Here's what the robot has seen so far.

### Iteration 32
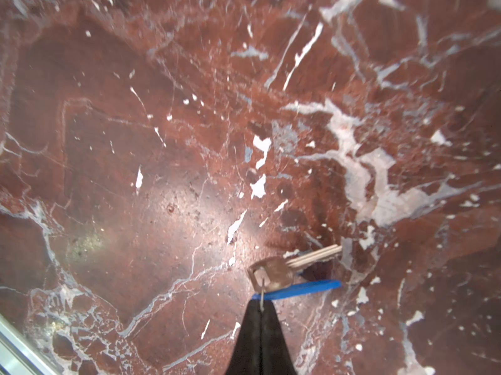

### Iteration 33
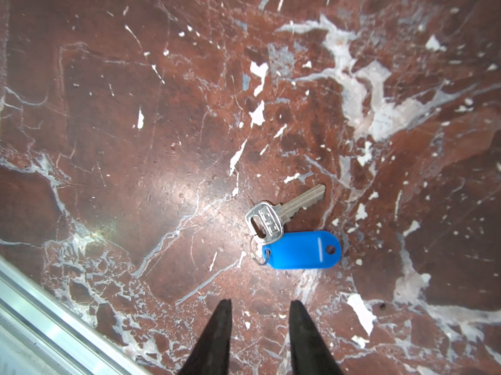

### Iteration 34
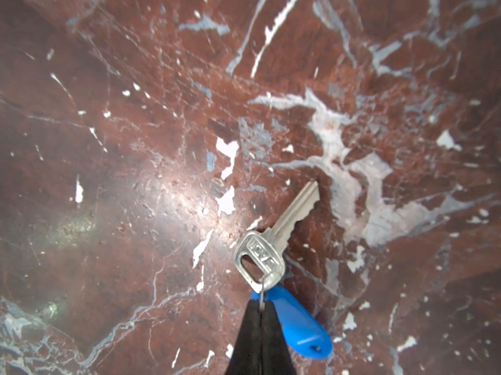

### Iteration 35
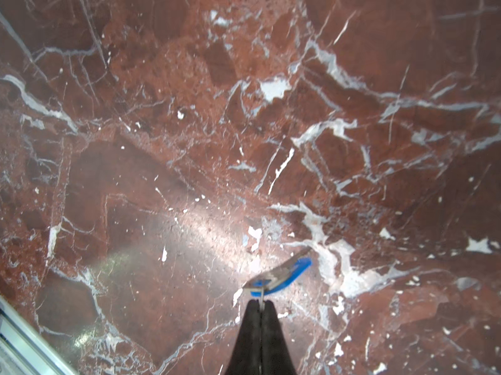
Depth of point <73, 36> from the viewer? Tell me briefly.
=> About 20 centimeters from the camera.
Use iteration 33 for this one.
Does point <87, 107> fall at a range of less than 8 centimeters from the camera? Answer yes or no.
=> no
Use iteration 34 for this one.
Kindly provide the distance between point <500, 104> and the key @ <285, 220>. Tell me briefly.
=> About 9 centimeters, straight-line.
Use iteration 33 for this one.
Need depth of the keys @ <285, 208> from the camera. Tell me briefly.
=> 13 centimeters or so.
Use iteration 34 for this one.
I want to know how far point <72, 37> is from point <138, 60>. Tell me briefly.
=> Approximately 3 centimeters.
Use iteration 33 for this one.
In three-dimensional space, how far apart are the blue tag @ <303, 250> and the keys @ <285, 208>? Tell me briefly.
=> Looks like 3 centimeters.
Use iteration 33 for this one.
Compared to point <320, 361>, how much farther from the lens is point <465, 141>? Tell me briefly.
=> Point <465, 141> is 5 centimeters farther back.
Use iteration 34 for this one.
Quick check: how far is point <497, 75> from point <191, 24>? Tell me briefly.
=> Best guess: 12 centimeters.
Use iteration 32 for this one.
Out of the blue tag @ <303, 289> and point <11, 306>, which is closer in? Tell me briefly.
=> That would be the blue tag @ <303, 289>.
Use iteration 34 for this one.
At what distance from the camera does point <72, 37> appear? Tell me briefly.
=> The camera is 10 centimeters from point <72, 37>.
